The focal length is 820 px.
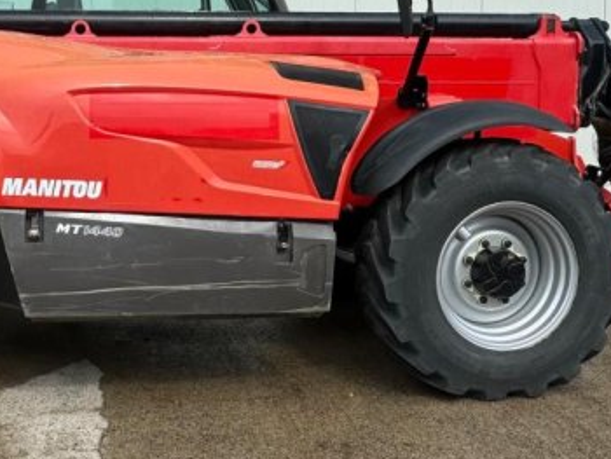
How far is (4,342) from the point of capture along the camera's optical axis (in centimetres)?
383

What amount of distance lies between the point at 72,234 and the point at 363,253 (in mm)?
1077

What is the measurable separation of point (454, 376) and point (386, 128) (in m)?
1.02

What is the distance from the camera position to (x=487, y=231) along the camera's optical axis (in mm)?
3242

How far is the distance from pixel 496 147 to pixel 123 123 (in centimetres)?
140

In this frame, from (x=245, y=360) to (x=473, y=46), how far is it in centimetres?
168

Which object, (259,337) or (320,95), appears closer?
(320,95)

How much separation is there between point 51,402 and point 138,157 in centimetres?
109

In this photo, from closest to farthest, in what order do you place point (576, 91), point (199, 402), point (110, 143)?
point (110, 143) → point (199, 402) → point (576, 91)

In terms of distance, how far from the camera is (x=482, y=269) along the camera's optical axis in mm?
3206

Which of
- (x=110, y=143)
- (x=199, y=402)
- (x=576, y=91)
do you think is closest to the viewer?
(x=110, y=143)

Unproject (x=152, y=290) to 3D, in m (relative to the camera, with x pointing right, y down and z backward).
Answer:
(-0.53, 0.21, -2.84)

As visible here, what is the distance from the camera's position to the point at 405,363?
319 cm

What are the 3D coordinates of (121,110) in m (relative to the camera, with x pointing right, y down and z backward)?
(-0.62, -0.40, -2.69)

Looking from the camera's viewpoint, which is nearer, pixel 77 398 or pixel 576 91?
pixel 77 398

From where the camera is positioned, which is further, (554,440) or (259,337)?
(259,337)

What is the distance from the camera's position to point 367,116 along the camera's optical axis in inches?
116

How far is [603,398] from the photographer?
11.2 feet

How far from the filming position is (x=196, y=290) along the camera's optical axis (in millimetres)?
2875

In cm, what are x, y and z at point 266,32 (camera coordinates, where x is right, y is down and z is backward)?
(-16, -82, -337)

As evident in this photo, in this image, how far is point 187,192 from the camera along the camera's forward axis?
2.80 metres

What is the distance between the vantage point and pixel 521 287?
326cm

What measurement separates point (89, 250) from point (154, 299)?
0.95 ft
